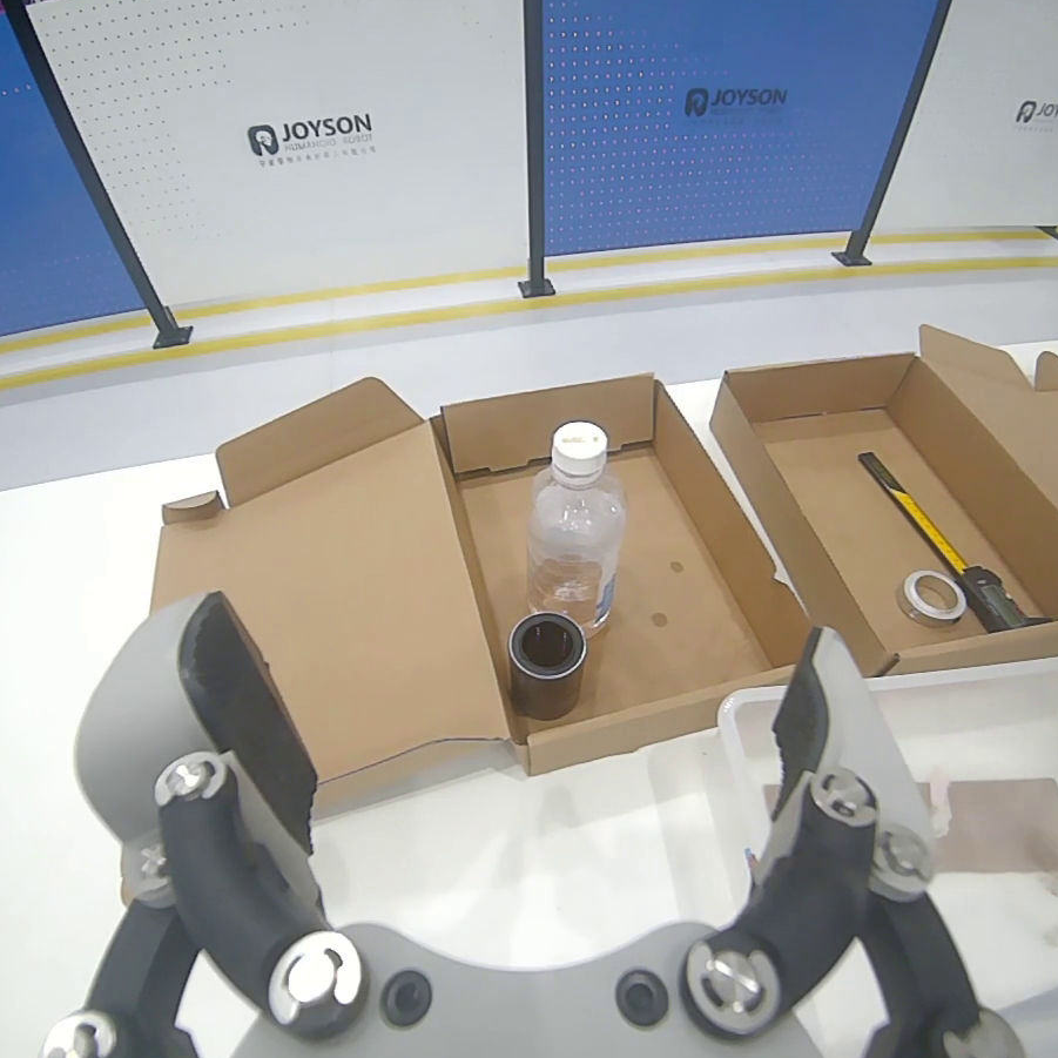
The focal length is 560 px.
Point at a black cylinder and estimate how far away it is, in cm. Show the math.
Pixel: (548, 647)
Edge pixels: (511, 666), (583, 666)
Apparent span = 583 - 511 = 72 px
Real span ~ 4.5 cm
Distance = focal length * real span / apparent span = 560 * 4.5 / 72 = 35.0 cm
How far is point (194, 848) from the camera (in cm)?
7.5
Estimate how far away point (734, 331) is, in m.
2.140
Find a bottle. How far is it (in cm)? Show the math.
Pixel: (579, 510)
Edge pixels: (530, 522), (622, 532)
Apparent span = sqrt((622 - 530)**2 + (532 - 522)**2) = 93 px
Real span ~ 5.7 cm
Distance = focal length * real span / apparent span = 560 * 5.7 / 93 = 34.3 cm
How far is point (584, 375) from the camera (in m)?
2.004
